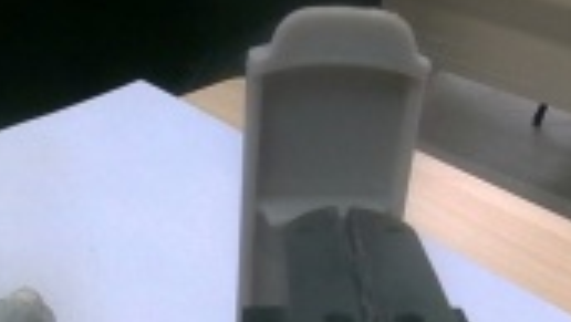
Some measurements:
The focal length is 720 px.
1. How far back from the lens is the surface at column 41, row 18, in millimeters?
883 mm.
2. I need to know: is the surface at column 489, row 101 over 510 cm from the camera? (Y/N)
N.
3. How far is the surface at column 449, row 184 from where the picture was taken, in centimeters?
46.2 cm.
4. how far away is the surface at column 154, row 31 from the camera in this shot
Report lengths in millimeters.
1035 mm.
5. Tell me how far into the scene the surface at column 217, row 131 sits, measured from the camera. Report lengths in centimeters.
47.5 cm.
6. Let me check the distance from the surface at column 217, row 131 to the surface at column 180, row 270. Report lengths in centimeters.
14.6 cm.
